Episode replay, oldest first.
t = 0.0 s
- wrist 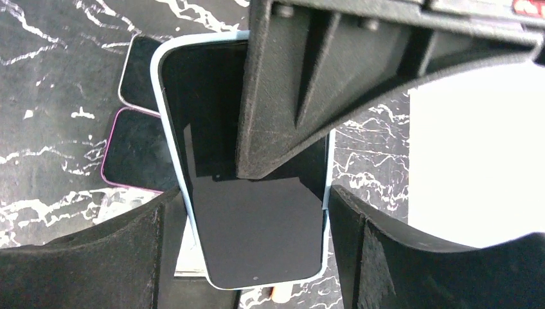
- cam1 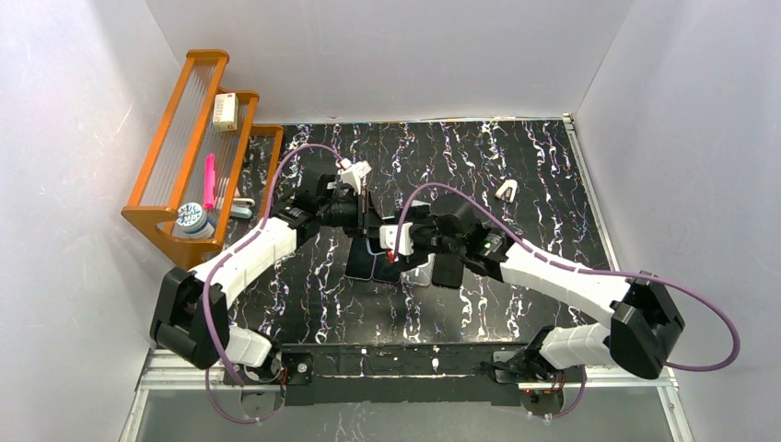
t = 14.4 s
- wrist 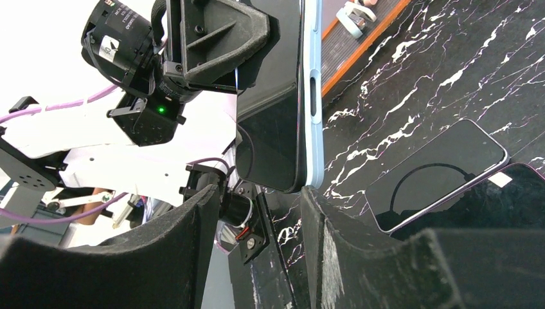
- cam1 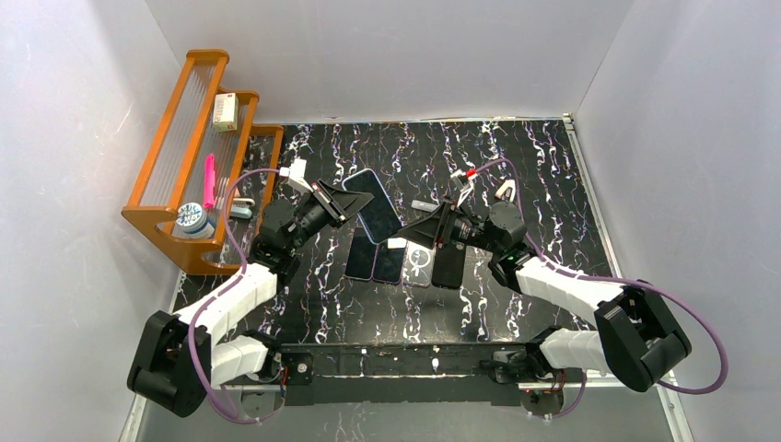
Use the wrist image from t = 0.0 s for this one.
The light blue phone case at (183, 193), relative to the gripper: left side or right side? Left.
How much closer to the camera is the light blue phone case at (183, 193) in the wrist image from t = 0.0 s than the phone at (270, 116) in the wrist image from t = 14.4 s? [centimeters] 2.9cm.
